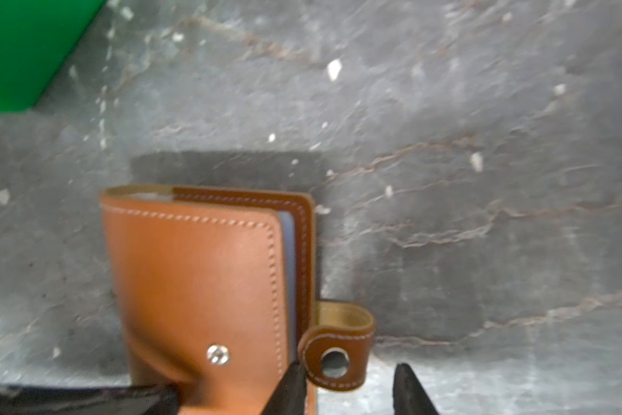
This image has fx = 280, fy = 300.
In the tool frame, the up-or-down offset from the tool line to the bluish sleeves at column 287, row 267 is 30 mm up.
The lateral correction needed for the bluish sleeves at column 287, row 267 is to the left.
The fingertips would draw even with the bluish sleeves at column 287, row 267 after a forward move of 15 mm.
